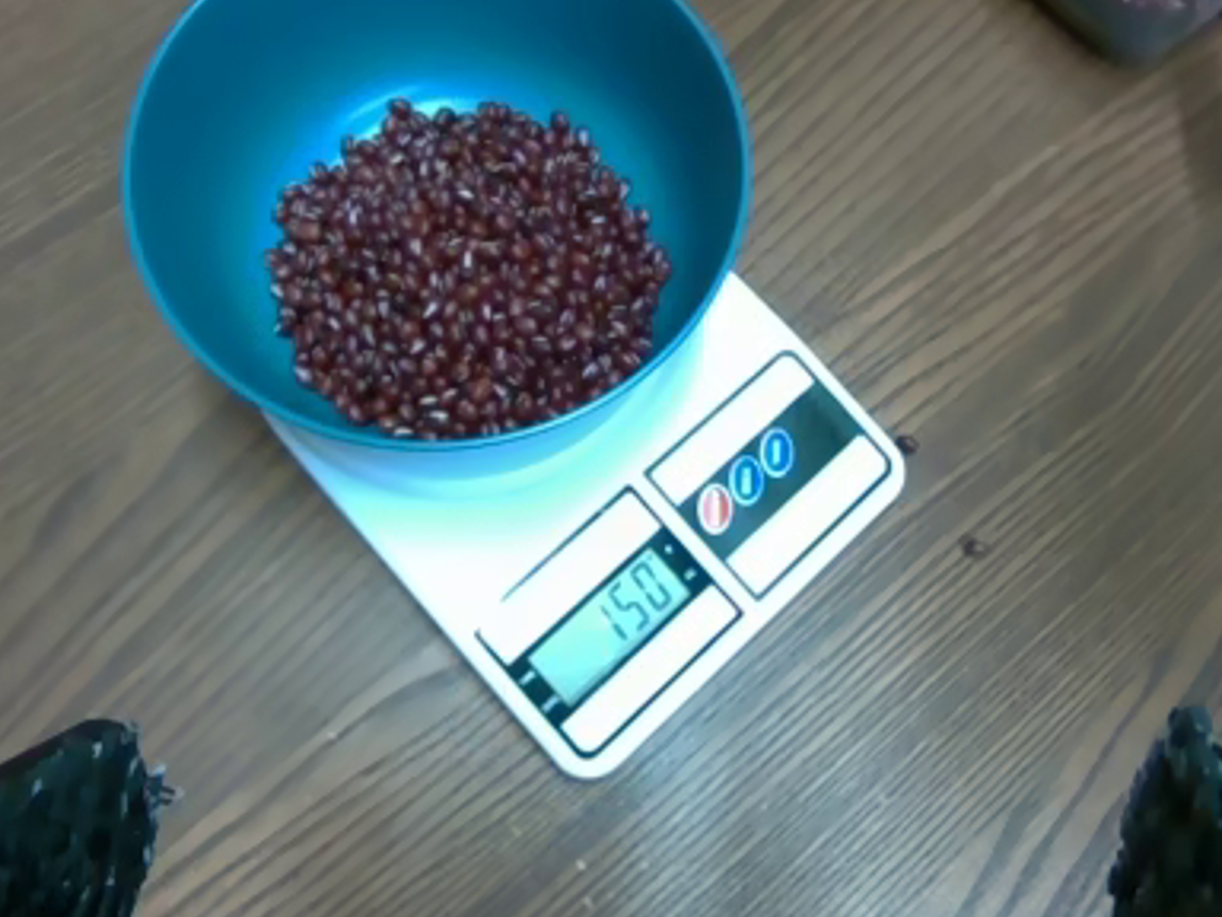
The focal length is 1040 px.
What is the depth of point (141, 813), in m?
0.097
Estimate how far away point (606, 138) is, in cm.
34.6
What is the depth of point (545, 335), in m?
0.307
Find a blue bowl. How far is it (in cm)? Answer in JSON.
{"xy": [437, 1], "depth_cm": 32.6}
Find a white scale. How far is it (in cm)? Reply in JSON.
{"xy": [599, 555], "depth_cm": 32.8}
